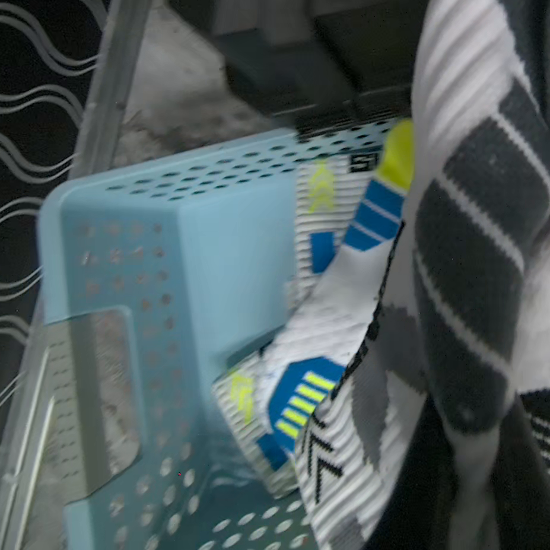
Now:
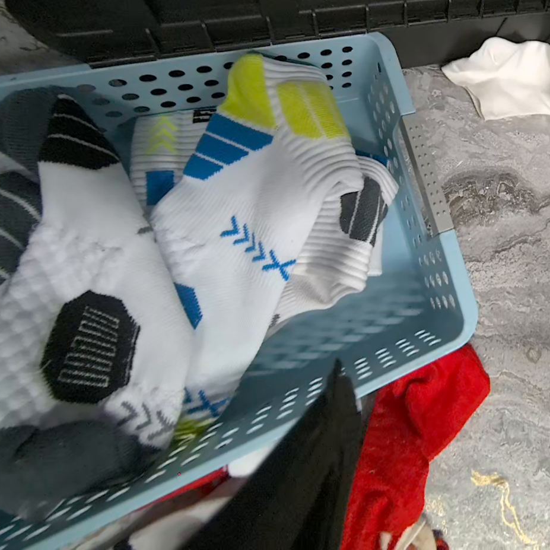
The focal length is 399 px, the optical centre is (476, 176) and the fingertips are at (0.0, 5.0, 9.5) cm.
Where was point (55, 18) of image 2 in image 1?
[266, 98]
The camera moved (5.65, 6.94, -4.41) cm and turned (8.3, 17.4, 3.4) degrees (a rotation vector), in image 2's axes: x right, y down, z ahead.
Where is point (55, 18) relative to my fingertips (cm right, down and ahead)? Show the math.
Match in image 1: (266, 98)
Lens distortion: small
Without the rotation = (266, 98) rotated by (-8.3, -17.4, -3.4) degrees = (77, 165)
Disparity in y = 165 - 18 = 147 px
Pixels from centre = 165 - 176 = -11 px
Depth = (focal length * move down - pixels from centre * move ahead) / disparity = (399 * 6.94 - (-11) * (-4.41)) / 147 = (2769.06 - 48.51) / 147 = 2720.55 / 147 = 18.5 cm
Right of the camera: about -19.6 cm
Down from the camera: about -6.9 cm
From the fingertips = (right, down, depth) - fingertips = (-19.6, -6.9, 18.5) - (0.0, 5.0, 9.5) = (-19.6, -11.9, 9.0) cm
Is that point where the fingertips would close? no
